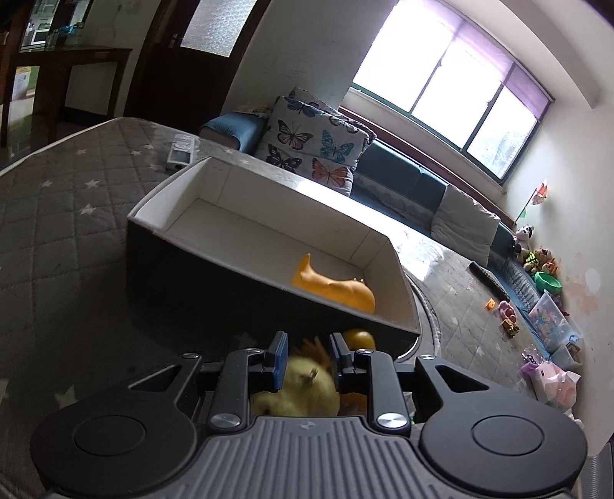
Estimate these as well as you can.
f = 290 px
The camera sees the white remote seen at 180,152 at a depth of 43.9 centimetres.
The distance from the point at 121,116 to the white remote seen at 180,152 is 211.6 centimetres.
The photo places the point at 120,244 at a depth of 25.3 centimetres.
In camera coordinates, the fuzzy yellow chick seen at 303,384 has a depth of 17.6 centimetres.
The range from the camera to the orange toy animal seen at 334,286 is 27.4 centimetres.
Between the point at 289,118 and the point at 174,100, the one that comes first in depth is the point at 289,118.
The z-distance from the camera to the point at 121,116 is 171.5 centimetres.
